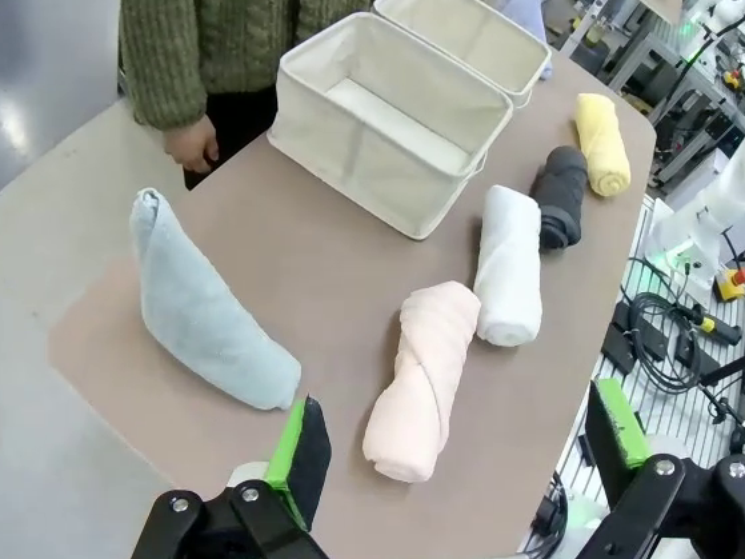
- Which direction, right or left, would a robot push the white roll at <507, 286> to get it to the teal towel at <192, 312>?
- Left
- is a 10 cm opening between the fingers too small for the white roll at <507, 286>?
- No
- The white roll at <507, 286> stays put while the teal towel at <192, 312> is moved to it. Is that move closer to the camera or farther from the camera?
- Farther
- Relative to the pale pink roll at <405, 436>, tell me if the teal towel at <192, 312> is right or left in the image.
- Left
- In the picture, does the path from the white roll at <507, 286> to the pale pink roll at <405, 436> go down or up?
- Down
